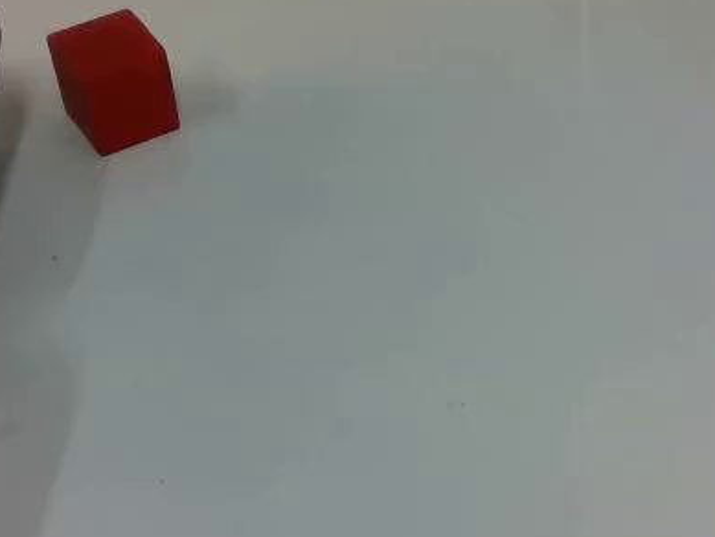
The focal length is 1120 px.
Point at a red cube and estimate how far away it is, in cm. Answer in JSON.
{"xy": [113, 79], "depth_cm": 57.9}
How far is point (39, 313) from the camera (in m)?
0.53
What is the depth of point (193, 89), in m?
0.65
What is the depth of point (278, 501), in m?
0.46
